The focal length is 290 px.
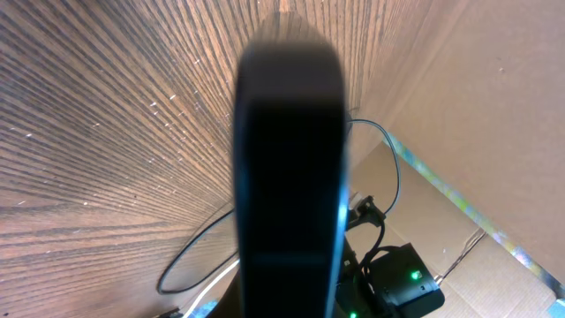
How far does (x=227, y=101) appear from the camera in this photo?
0.190 meters

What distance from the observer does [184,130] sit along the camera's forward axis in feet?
0.592

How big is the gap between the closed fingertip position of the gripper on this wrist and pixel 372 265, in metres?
0.283

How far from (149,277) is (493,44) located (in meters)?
0.641

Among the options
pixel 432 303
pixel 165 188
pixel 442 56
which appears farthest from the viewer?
pixel 442 56

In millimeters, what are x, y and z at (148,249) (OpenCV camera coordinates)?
(-128, 85, 271)

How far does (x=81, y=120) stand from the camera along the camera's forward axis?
0.407ft

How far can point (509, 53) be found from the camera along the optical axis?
48.3 cm

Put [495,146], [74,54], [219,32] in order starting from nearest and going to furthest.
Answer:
[74,54] → [219,32] → [495,146]

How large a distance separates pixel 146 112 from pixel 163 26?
46 millimetres

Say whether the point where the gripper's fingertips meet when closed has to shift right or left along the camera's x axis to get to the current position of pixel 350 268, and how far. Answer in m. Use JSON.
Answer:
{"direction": "right", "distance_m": 0.084}

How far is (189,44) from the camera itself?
0.135 m

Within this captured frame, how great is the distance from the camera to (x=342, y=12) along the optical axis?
211mm

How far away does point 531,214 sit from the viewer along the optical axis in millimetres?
735

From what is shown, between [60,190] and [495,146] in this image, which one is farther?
[495,146]

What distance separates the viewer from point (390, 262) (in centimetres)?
33.0

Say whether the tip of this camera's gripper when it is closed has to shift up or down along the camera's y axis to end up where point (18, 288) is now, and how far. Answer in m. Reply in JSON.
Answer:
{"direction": "down", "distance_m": 0.046}

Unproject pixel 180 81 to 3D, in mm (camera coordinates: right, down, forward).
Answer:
(-54, -41, 149)

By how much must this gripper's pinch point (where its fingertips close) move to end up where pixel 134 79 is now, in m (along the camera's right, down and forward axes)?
(-0.066, -0.070, 0.033)

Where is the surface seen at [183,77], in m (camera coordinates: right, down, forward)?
(-0.052, -0.043, 0.148)

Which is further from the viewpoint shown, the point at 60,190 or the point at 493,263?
the point at 493,263

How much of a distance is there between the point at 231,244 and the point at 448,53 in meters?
0.564

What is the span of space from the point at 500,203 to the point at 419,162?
0.269 m

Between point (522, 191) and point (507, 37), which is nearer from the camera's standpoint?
point (507, 37)

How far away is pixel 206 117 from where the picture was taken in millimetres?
186

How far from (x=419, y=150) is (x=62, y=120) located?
3.243ft

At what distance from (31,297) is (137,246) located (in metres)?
0.073
